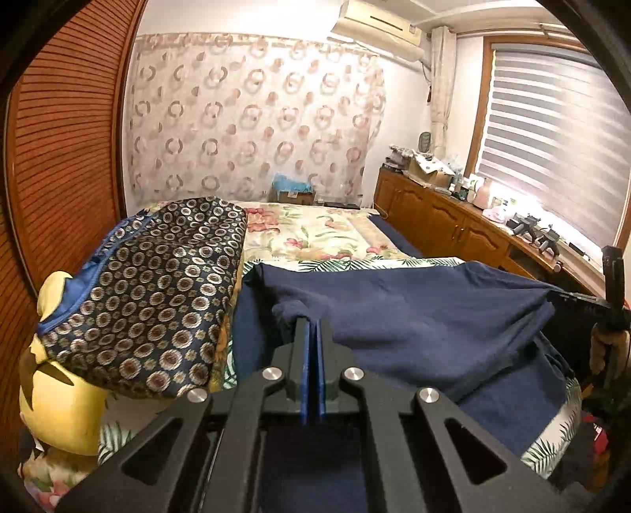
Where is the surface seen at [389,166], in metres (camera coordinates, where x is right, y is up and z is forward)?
(0.732, 0.924, 2.136)

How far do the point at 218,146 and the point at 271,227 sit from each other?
110.7cm

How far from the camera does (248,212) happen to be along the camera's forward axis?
1279mm

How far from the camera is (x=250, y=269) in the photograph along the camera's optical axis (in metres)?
0.35

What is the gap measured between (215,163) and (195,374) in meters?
2.01

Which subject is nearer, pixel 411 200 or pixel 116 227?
pixel 116 227

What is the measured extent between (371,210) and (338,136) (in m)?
0.80

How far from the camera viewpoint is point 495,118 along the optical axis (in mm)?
1321

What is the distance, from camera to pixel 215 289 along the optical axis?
0.21 meters

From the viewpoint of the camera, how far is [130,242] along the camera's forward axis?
218mm

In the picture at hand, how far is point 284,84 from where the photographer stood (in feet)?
5.23

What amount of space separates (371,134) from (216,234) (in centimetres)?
216.8

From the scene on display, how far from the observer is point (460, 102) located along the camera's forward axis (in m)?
1.55

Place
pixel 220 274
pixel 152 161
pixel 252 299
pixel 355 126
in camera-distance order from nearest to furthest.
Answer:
pixel 220 274, pixel 252 299, pixel 152 161, pixel 355 126

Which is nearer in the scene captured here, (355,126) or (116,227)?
(116,227)

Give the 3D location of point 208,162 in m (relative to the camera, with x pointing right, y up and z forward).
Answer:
(-0.871, 0.829, 1.763)

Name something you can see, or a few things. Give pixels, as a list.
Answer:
- yellow pillow [67, 407]
- dark navy fleece garment [414, 316]

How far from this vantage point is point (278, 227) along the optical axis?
1.19 meters
